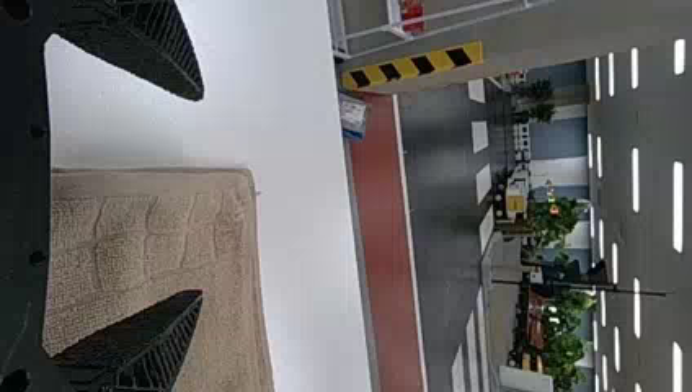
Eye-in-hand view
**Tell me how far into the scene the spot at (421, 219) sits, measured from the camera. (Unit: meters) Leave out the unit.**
3.46

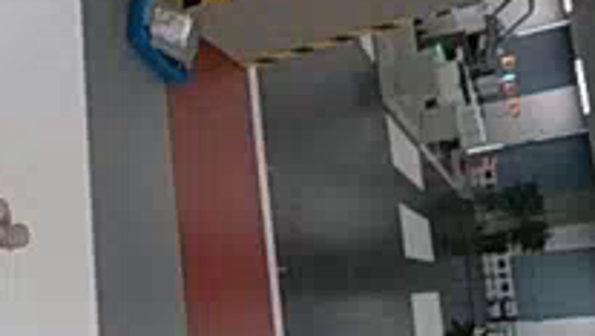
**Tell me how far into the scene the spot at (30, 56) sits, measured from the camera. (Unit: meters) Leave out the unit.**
0.45

